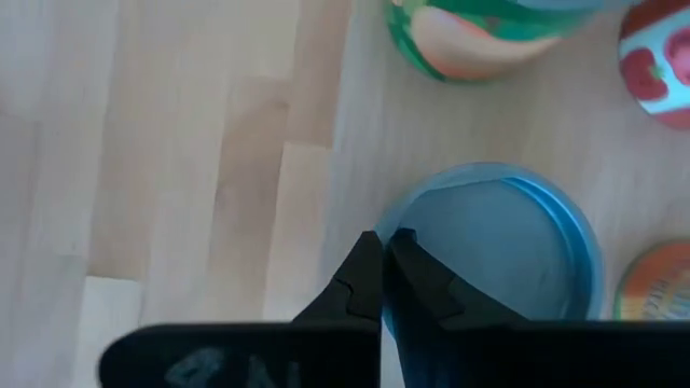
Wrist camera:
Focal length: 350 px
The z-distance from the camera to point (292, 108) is 27.3 cm.
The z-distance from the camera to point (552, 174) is 13.1 cm.
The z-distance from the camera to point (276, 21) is 27.1 cm.
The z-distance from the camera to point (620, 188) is 13.2 cm.
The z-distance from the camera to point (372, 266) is 8.0 cm.
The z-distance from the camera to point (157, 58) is 26.7 cm.
